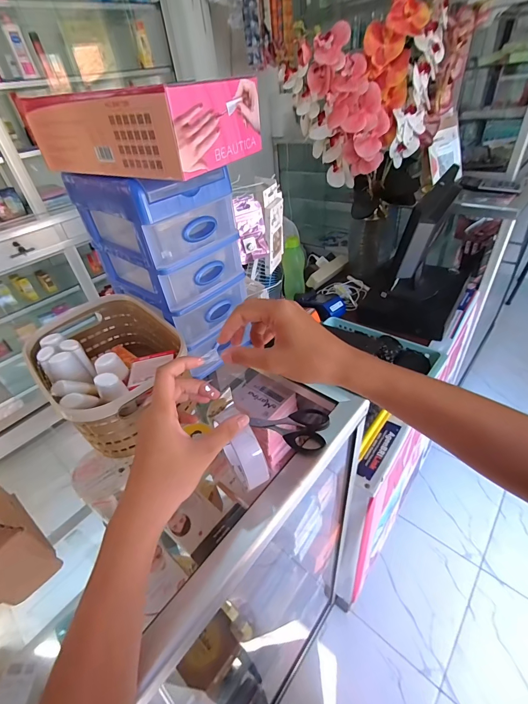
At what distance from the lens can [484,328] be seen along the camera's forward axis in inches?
69.44

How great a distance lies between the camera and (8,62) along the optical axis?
127.7cm

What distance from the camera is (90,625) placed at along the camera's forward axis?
212mm

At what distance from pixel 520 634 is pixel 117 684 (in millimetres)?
1340

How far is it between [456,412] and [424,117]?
907 millimetres

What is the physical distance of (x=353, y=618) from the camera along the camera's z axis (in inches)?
42.14

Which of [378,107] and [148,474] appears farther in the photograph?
[378,107]

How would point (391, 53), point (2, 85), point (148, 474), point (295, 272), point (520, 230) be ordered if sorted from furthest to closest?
point (520, 230)
point (2, 85)
point (295, 272)
point (391, 53)
point (148, 474)

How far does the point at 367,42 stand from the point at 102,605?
102.0 cm

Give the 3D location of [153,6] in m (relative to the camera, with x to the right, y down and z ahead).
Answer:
(-0.499, -1.558, 1.472)

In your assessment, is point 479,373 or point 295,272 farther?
point 479,373

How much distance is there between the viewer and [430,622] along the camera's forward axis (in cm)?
104.5

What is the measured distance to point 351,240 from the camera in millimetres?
1073

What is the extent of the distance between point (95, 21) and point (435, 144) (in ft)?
5.193

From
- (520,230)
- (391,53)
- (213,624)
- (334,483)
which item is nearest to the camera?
(213,624)

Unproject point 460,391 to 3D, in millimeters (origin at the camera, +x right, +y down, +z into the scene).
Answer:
(166, 33, 276)

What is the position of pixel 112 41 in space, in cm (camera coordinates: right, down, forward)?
(-70.8, -145.2, 152.6)

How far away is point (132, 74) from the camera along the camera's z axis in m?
1.658

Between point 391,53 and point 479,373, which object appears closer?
point 391,53

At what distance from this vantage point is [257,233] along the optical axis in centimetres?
54.7

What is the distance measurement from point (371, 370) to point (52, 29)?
1.965 m

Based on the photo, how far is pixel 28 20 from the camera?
1235 mm

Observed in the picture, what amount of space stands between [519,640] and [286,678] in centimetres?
71.2
